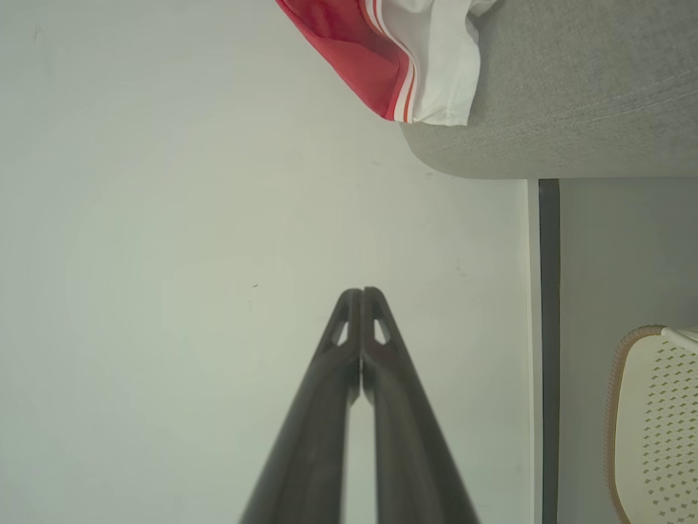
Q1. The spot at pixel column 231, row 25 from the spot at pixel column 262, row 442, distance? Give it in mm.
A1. 750 millimeters

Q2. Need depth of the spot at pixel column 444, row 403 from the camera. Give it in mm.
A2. 731 millimeters

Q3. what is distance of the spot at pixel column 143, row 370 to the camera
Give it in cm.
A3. 68.1 centimeters

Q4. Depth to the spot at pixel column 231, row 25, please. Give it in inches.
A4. 23.4 inches

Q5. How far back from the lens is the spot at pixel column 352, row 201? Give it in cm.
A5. 65.3 centimeters

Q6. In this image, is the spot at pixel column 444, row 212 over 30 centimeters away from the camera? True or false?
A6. True

